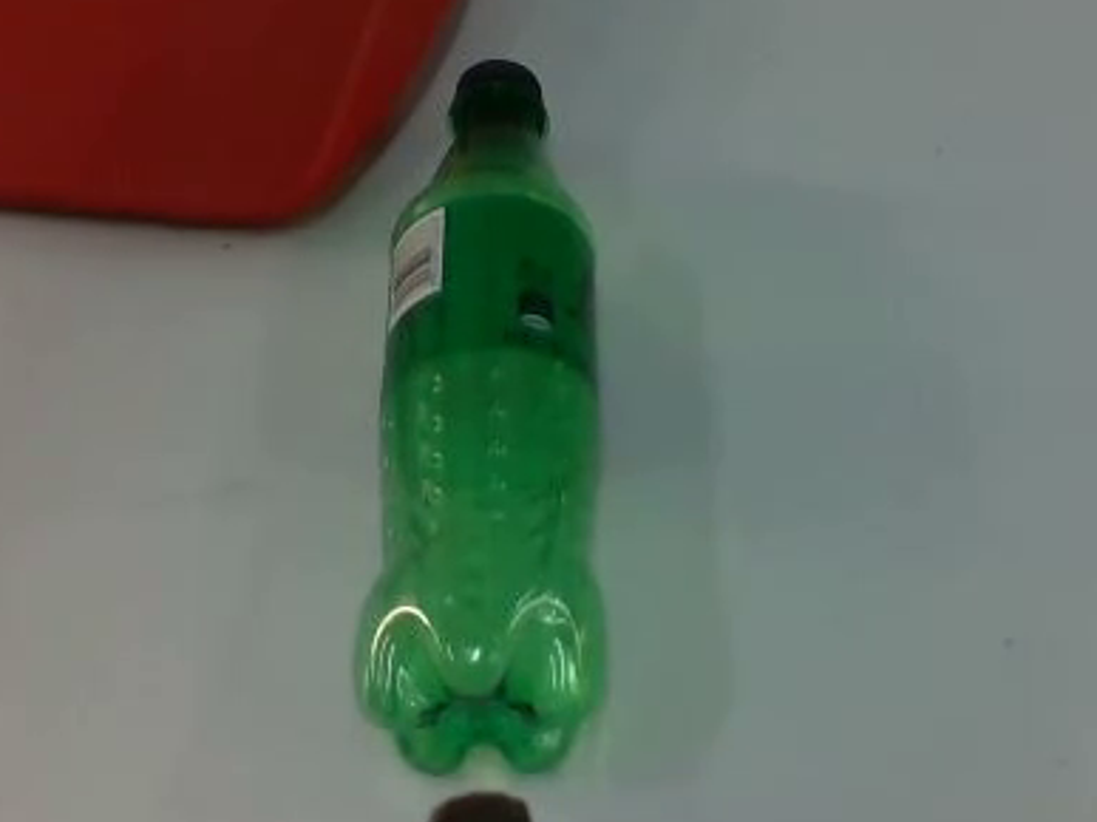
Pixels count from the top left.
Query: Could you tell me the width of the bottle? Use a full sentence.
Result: The bottle is approximately 2.3 inches in width.
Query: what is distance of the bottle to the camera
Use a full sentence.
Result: The depth of the bottle is 16.0 inches.
